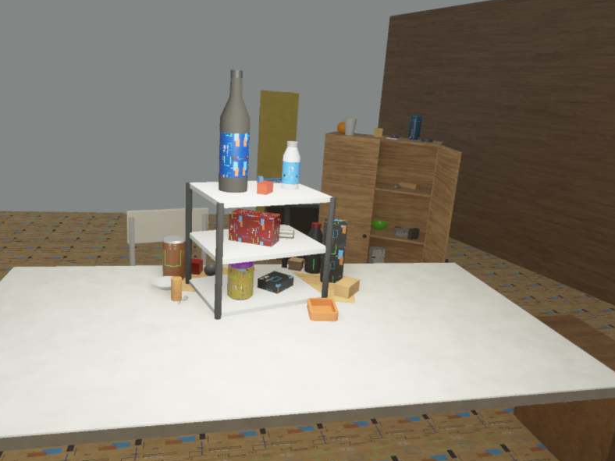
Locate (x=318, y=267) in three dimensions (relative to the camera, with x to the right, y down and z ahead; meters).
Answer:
(0.034, 0.120, 1.592)

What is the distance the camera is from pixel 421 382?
1.03 m

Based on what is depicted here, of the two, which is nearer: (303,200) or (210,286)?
(303,200)

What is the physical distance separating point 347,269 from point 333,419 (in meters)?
0.77

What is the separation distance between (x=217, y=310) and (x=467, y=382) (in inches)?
23.51

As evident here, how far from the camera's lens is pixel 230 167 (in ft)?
4.13

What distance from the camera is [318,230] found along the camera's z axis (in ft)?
5.15

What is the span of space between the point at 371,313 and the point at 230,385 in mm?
492

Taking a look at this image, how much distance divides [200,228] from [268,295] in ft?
4.74

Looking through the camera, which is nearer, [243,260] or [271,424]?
[271,424]

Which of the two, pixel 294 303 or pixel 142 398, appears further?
pixel 294 303

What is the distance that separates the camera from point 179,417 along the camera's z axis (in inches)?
34.13

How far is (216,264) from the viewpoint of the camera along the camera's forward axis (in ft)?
3.92

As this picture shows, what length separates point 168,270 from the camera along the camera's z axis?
4.703ft

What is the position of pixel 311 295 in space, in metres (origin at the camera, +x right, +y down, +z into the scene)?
(0.012, 0.181, 1.391)

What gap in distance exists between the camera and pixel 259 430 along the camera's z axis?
7.438 feet

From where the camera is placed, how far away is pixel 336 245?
1492 mm
